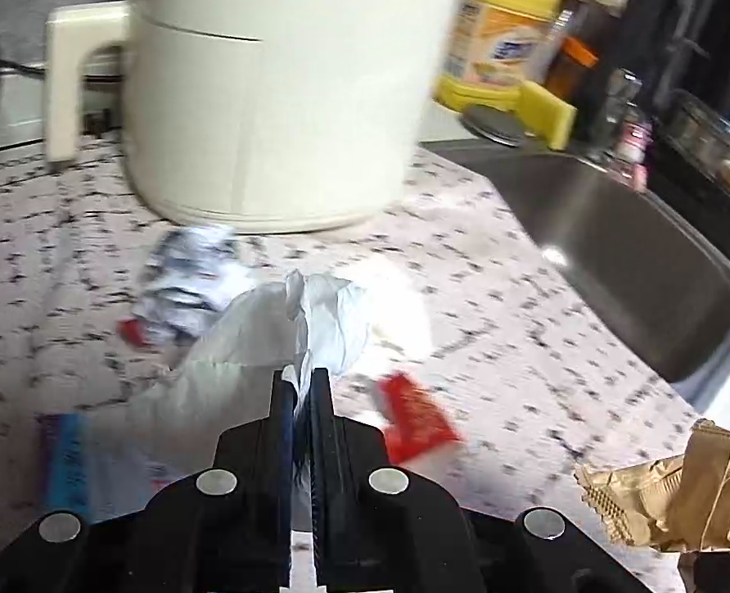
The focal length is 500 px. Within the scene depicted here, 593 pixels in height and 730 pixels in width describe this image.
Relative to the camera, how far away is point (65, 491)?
15.7cm

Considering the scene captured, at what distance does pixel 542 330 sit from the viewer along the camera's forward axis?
0.328 metres

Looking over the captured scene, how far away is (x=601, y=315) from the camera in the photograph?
627 mm

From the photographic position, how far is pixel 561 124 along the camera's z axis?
0.568 metres

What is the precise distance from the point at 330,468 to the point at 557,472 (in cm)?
21.2

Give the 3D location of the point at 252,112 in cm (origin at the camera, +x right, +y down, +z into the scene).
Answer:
(-5.9, -9.8, 25.3)

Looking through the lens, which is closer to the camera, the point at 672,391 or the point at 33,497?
the point at 33,497

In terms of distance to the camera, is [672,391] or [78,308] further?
[672,391]

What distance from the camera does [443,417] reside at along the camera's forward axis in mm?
253

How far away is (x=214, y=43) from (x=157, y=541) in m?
0.232

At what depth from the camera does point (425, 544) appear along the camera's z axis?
67 mm

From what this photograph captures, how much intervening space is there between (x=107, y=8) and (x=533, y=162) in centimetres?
49.2

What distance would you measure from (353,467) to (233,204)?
233mm

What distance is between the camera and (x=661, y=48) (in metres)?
0.572

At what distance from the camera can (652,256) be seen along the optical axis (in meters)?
0.577

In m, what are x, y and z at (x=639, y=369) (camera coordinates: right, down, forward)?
(0.202, 0.056, 0.328)

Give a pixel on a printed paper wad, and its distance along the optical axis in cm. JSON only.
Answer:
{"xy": [190, 282], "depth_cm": 22.1}

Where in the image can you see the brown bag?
(705, 491)

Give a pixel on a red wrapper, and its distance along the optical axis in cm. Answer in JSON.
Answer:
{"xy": [415, 430], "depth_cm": 24.3}

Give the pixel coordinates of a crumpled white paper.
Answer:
(251, 344)

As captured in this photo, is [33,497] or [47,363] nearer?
[33,497]
